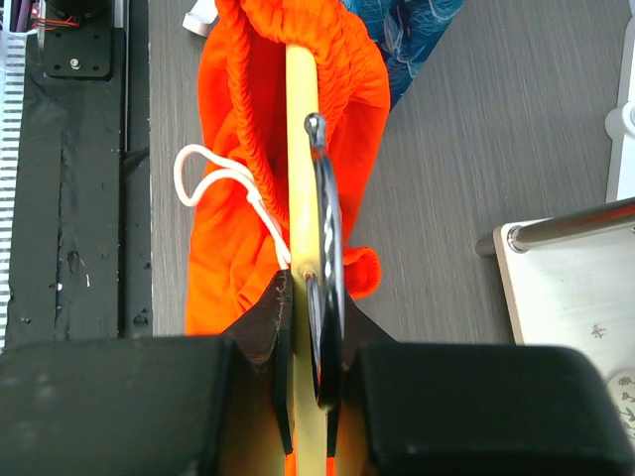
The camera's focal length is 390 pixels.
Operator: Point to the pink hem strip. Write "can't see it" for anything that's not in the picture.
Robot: can't see it
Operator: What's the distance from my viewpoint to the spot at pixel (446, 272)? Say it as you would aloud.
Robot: forty-seven centimetres
